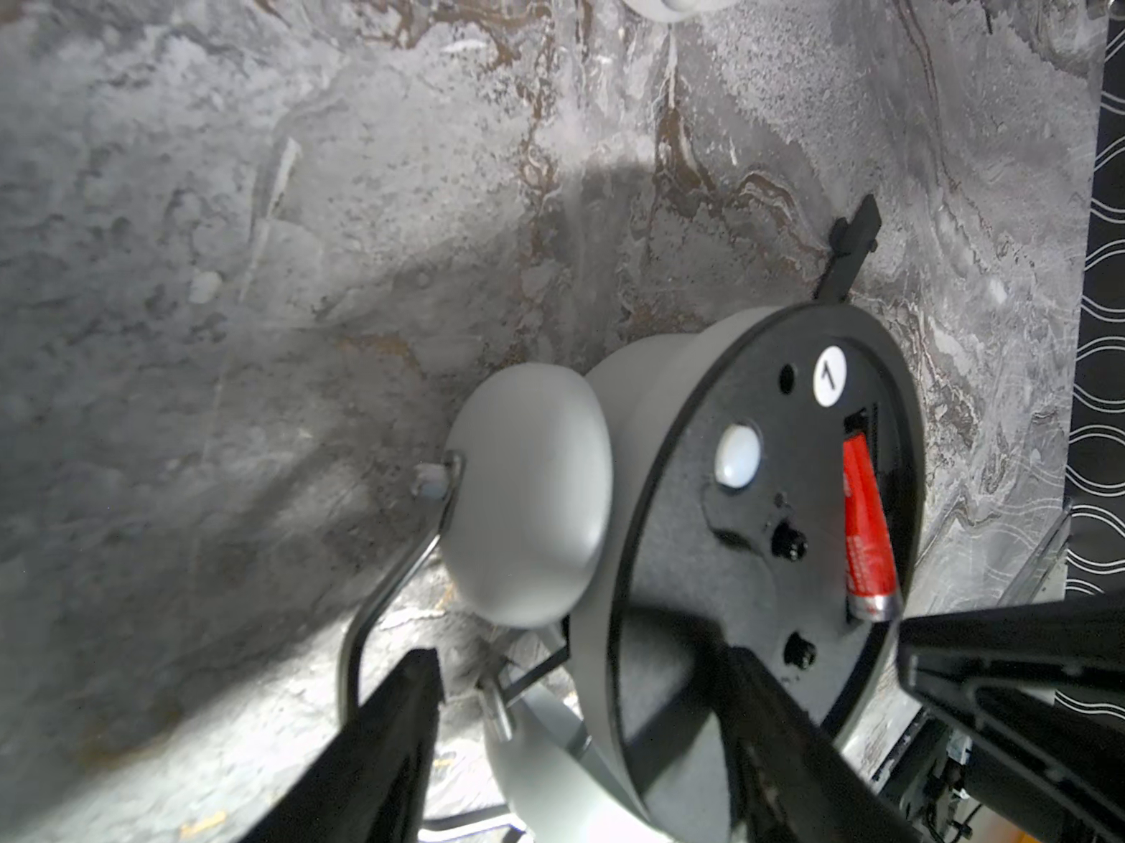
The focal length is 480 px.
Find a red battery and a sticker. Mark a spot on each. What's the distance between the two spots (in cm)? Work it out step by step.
Red battery: at (874, 596), depth ≈ 11.9 cm
Sticker: at (831, 366), depth ≈ 10.8 cm
Offset across the image ≈ 5.5 cm
Depth offset = 11.9 − 10.8 = 1.1 cm
Distance = √(offset across the image² + depth offset²) = √(5.5² + 1.1²) = 5.6 cm
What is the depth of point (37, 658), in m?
0.08
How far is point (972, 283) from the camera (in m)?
0.27
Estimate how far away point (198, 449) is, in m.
0.09
